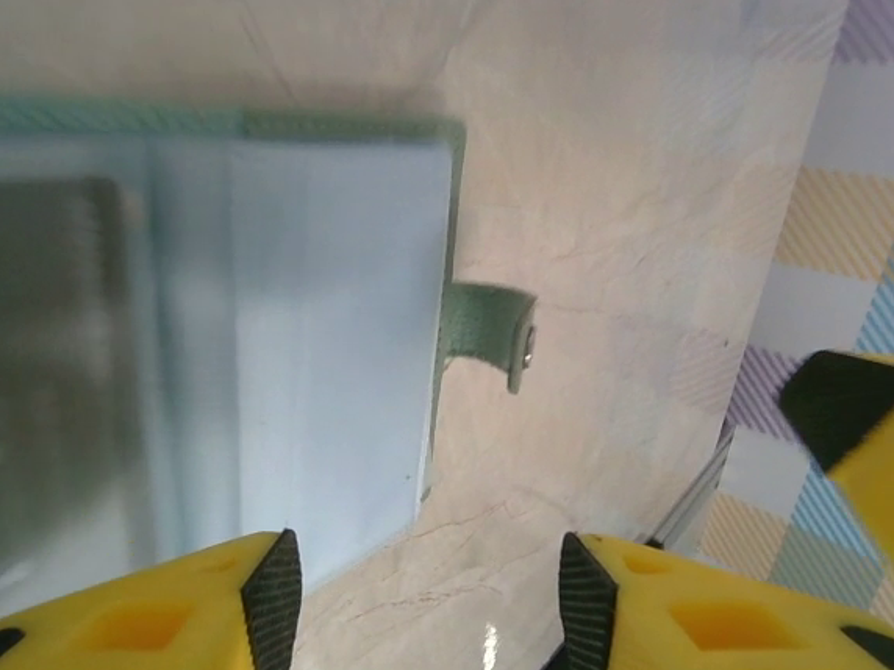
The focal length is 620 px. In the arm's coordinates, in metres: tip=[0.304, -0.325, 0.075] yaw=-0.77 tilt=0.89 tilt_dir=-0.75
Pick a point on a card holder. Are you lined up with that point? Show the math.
Card holder: pixel (310, 316)
Where the gripper would land if it went straight down: (245, 453)
Offset right in the picture ≈ 0.019 m
Offset up in the picture ≈ 0.022 m
Picture right, in the arm's axes = (cos(yaw), sin(yaw)) = (cos(-0.77), sin(-0.77)) = (0.718, -0.696)
Picture up, in the arm's axes = (-sin(yaw), cos(yaw)) = (0.696, 0.718)
Move = offset right × picture right + offset up × picture up = 0.019 × (0.718, -0.696) + 0.022 × (0.696, 0.718) = (0.029, 0.003) m
New position = tip + move = (0.304, -0.325) + (0.029, 0.003) = (0.333, -0.322) m
Distance to move = √(0.029² + 0.003²) = 0.029 m
Lined up (within 0.02 m)? 0.029 ≥ 0.02, so no
